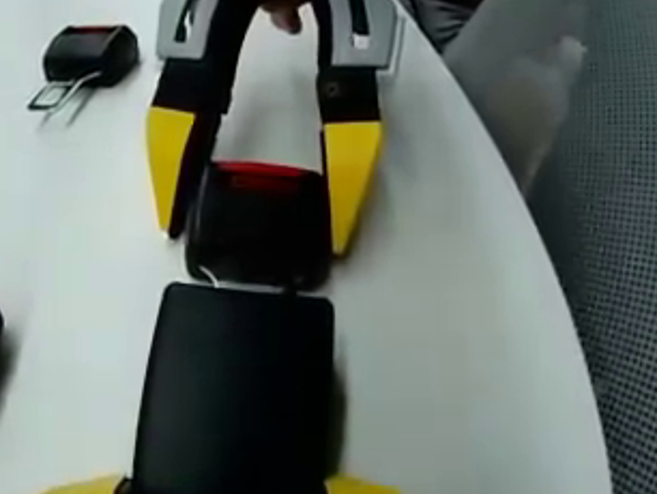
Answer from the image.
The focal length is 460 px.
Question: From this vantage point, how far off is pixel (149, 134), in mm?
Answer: around 165 mm

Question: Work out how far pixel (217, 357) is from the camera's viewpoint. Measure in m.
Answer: around 0.107 m

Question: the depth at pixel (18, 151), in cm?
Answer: around 19.0 cm

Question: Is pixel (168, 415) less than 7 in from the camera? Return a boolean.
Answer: true

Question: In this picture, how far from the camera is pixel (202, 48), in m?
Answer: around 0.166 m

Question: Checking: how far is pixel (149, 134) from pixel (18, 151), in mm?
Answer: around 90 mm

